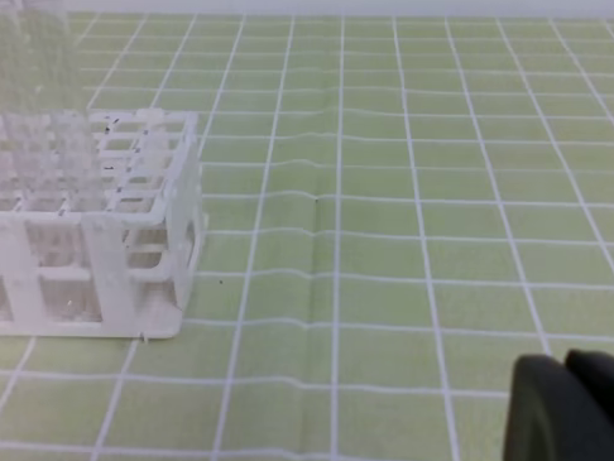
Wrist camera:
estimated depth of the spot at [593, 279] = 40 centimeters.
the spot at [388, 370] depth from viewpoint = 34 centimeters.
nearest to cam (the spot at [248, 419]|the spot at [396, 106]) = The spot at [248, 419].
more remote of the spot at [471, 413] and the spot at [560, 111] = The spot at [560, 111].
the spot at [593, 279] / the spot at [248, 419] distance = 20 centimeters.
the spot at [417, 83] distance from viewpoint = 62 centimeters.
